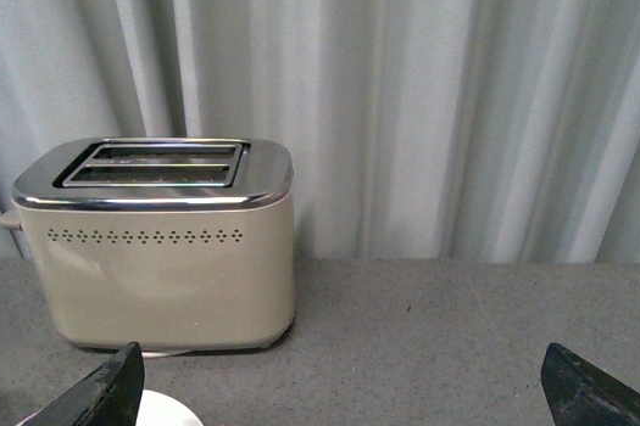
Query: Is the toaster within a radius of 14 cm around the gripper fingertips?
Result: no
